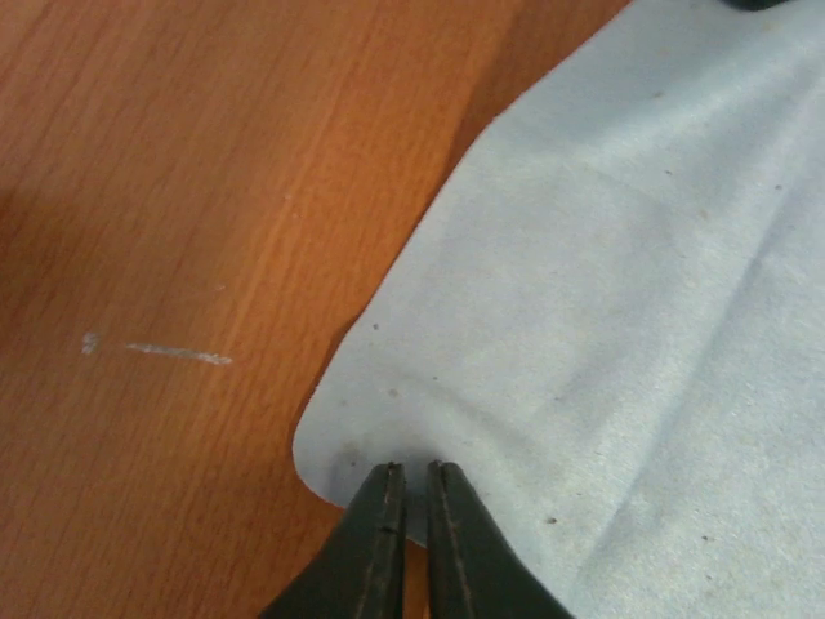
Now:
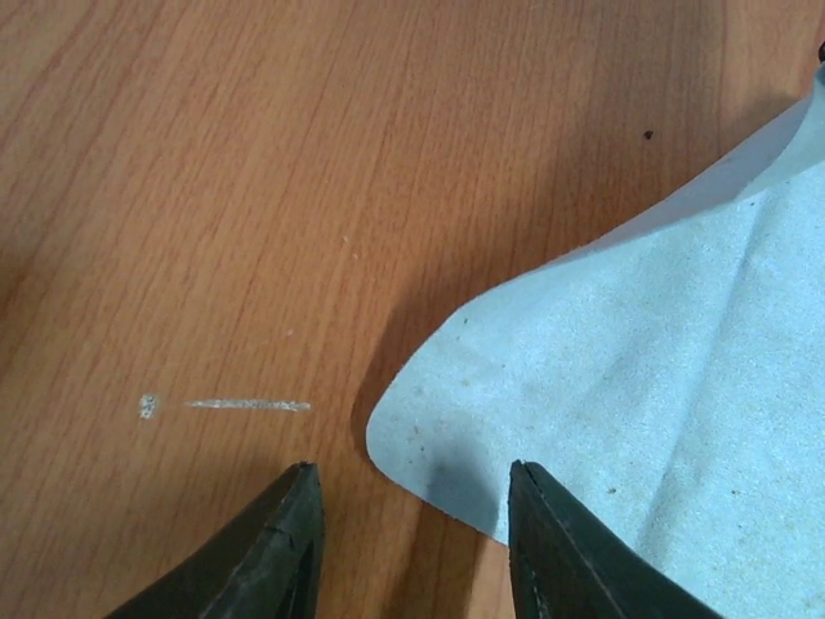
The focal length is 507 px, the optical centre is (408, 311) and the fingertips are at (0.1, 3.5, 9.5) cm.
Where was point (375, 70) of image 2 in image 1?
[344, 16]
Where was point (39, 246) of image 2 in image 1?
[16, 188]
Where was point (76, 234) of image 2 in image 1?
[47, 178]
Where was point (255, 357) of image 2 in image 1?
[187, 308]
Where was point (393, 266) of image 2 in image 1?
[332, 228]
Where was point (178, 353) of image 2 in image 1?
[120, 298]
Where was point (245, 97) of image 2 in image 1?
[210, 45]
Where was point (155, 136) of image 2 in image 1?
[124, 85]
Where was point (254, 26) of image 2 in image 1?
out of view
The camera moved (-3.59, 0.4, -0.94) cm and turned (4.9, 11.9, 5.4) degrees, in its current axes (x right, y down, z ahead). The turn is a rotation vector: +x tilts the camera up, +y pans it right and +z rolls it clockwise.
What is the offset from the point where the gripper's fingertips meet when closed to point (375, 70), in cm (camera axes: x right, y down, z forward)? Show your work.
Same point in image 1: (344, 16)
Lens distortion: small
Corrected for the turn = (344, 16) rotated by (-4.9, -11.9, -5.4) degrees = (212, 70)
Disparity in x = 212 - 375 = -163 px
Pixels from centre = 212 - 408 = -196 px
Depth = (focal length · move right - pixels from centre · move ahead) / disparity = (507 · (-3.59) - (-196) · (-0.94)) / (-163) = (-1820.13 - 184.24) / (-163) = -2004.37 / (-163) = 12.3 cm
Right of the camera = (x - centre x) · depth / focal length = (375 - 408) · 12.3 / 507 = -0.8 cm
Down from the camera = (y - centre y) · depth / focal length = (70 - 311) · 12.3 / 507 = -5.8 cm
Offset = (right, down, depth) - fingertips = (-0.8, -5.8, 12.3) - (0.1, 3.5, 9.5) = (-0.9, -9.3, 2.8) cm
Would the fingertips close on that exact spot? no
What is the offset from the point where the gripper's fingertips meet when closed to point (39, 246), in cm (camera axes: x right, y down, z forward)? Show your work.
Same point in image 1: (16, 188)
Lens distortion: small
Corrected for the turn = (16, 188) rotated by (-4.9, -11.9, -5.4) degrees = (-190, 262)
Disparity in x = -190 - 39 = -229 px
Pixels from centre = -190 - 408 = -598 px
Depth = (focal length · move right - pixels from centre · move ahead) / disparity = (507 · (-3.59) - (-598) · (-0.94)) / (-229) = (-1820.13 - 562.12) / (-229) = -2382.25 / (-229) = 10.4 cm
Right of the camera = (x - centre x) · depth / focal length = (39 - 408) · 10.4 / 507 = -7.6 cm
Down from the camera = (y - centre y) · depth / focal length = (246 - 311) · 10.4 / 507 = -1.3 cm
Offset = (right, down, depth) - fingertips = (-7.6, -1.3, 10.4) - (0.1, 3.5, 9.5) = (-7.7, -4.8, 0.9) cm
Would the fingertips close on that exact spot? no
